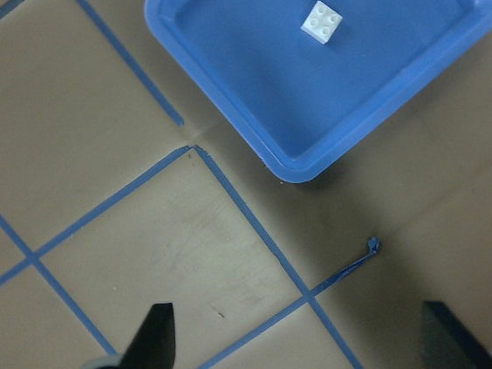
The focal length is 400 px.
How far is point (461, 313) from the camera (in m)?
0.53
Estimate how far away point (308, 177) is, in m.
0.46
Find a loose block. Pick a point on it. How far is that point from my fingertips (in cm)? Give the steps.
Where the fingertips would meet: at (299, 306), depth: about 16.0 cm
Loose block: at (321, 20), depth: about 45.1 cm
Ahead = object depth - fingertip depth = 45.1 - 16.0 = 29.1 cm
Right of the fingertips: about 4.6 cm
Down from the fingertips: about -21.3 cm
Total distance = sqrt(ahead^2 + right^2 + down^2) = sqrt(29.1^2 + 4.6^2 + (-21.3)^2) = 36.4 cm
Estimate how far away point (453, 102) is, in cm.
48.8
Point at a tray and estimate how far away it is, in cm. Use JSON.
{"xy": [205, 82], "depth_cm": 43.1}
